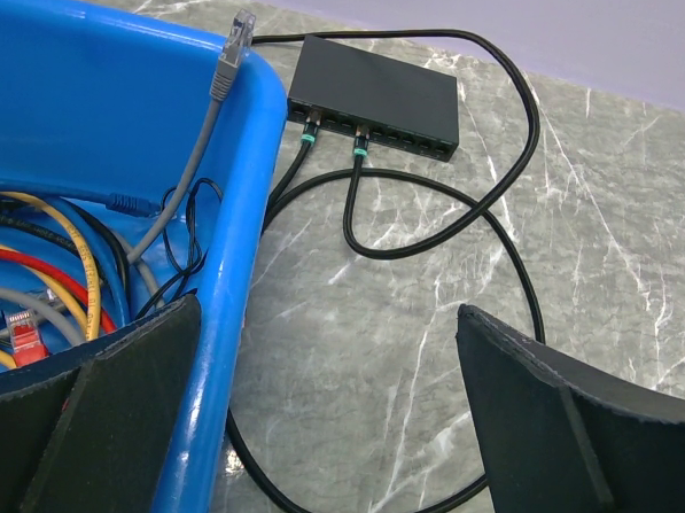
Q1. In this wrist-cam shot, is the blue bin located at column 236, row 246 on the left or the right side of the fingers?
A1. Left.

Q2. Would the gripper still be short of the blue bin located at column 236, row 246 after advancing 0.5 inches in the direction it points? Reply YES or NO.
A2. YES.

